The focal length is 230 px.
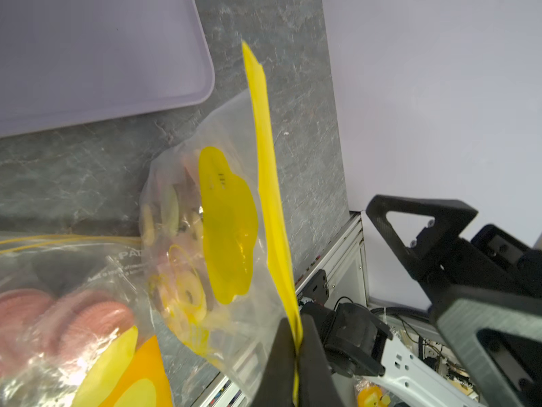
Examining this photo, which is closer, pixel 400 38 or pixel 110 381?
pixel 110 381

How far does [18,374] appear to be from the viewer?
0.149m

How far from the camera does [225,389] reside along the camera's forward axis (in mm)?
309

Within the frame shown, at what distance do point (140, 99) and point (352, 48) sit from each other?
431 mm

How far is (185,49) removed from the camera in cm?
23.8

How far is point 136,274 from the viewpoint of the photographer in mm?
221

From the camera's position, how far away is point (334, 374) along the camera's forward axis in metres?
0.531

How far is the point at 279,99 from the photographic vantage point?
350mm

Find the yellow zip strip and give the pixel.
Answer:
[265,158]

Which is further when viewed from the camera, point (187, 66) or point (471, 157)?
point (471, 157)

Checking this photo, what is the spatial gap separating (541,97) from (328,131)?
34.0cm

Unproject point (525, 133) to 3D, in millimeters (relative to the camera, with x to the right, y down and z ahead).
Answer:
(431, -112, 347)

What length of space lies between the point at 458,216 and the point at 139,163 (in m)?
0.252

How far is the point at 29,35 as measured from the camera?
6.53 inches

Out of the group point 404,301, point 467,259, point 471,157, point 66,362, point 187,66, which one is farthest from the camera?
point 404,301

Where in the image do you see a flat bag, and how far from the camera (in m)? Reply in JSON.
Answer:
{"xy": [68, 267], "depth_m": 0.190}

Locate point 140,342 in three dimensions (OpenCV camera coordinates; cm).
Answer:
(-10.1, 10.2, 19.0)

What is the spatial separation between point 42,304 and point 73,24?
0.185m

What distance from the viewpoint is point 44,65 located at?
171mm
